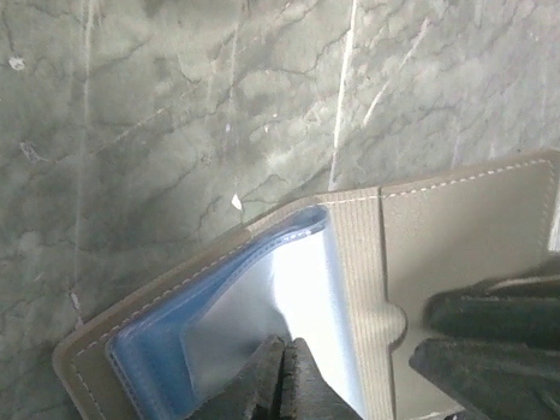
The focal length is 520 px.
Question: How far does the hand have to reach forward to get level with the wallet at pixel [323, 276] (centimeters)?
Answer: 2.4

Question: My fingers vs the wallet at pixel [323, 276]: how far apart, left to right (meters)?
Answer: 0.011 to the right

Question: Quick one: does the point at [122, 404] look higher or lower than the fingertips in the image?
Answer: lower

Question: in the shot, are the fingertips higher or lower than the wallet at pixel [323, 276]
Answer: lower

